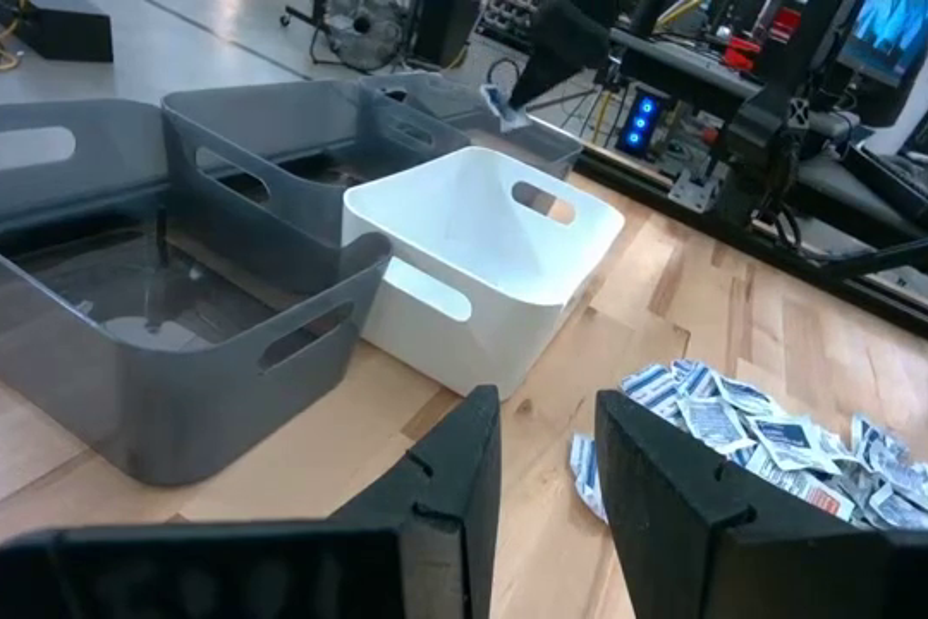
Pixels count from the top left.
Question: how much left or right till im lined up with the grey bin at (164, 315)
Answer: From here, 21.5 cm to the left.

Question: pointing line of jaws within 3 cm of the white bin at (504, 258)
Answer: no

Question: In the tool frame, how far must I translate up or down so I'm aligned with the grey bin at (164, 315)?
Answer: The up/down offset of the grey bin at (164, 315) from the tool axis, in gripper coordinates, is 6.2 cm down.

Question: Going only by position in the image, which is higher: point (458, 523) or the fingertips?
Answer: The fingertips are higher in the image.

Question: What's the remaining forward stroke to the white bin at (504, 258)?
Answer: Something like 36.9 cm.

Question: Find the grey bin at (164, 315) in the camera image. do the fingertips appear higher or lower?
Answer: In the camera image, the fingertips appear lower than the grey bin at (164, 315).

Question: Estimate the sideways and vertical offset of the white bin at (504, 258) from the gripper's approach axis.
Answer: Go 1.0 cm to the left and 6.7 cm down.

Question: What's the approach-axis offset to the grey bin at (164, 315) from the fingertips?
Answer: That'd be 21.4 cm.

